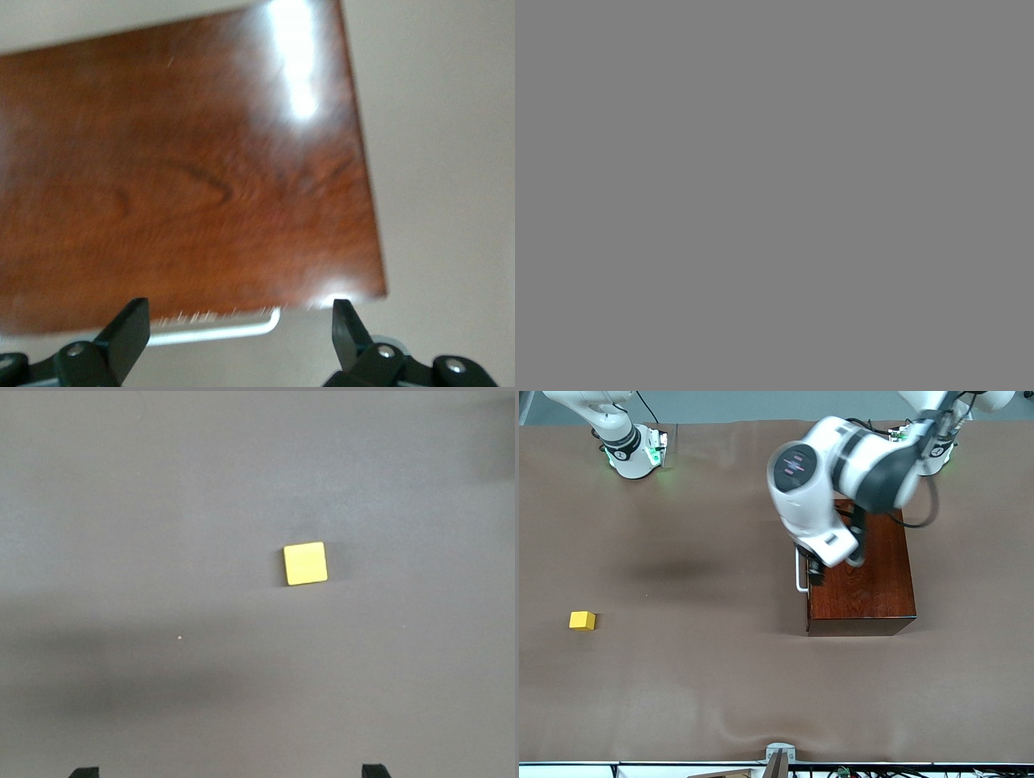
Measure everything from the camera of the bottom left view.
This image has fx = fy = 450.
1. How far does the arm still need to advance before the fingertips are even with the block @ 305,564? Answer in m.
0.416 m
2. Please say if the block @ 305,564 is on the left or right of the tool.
right
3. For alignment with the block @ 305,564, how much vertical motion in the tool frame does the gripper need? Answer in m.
up by 0.074 m
